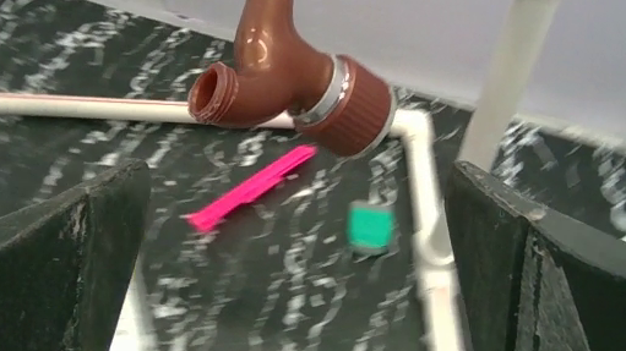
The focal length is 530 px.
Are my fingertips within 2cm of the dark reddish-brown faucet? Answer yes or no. no
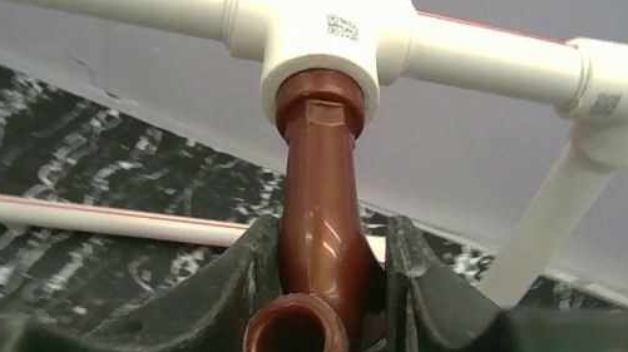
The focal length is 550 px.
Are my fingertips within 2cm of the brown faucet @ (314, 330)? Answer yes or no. no
